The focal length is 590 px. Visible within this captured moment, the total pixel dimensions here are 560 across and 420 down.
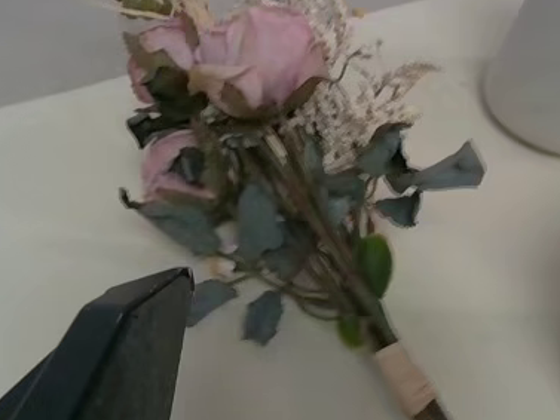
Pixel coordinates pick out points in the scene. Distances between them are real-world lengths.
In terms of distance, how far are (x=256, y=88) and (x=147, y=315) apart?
129 mm

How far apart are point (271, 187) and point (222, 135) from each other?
26mm

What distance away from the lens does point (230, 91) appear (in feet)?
0.662

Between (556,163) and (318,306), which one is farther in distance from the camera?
(556,163)

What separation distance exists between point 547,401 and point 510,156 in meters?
0.131

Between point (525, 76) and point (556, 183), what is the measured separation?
2.16 inches

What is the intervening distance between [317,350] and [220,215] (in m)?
0.063

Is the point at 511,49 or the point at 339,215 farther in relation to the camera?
the point at 511,49

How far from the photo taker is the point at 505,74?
28.9 centimetres

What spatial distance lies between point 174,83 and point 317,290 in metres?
0.092

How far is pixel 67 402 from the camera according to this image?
6.4 centimetres

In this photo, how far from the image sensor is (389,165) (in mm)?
198

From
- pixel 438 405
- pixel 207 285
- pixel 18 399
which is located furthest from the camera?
pixel 207 285

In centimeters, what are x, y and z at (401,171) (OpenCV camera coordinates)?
(4.1, -1.3, 19.8)

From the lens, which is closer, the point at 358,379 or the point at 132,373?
the point at 132,373

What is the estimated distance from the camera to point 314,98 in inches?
8.51

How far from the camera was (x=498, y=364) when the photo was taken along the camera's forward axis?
0.218 m

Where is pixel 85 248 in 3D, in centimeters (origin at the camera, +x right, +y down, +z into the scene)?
(-8.1, 1.7, 25.2)

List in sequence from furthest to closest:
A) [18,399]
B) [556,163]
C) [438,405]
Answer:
1. [556,163]
2. [438,405]
3. [18,399]

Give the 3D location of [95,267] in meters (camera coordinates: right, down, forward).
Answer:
(-0.075, 0.024, 0.246)

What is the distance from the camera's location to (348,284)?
0.680ft

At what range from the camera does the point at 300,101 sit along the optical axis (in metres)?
0.207

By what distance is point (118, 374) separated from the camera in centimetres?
7.1
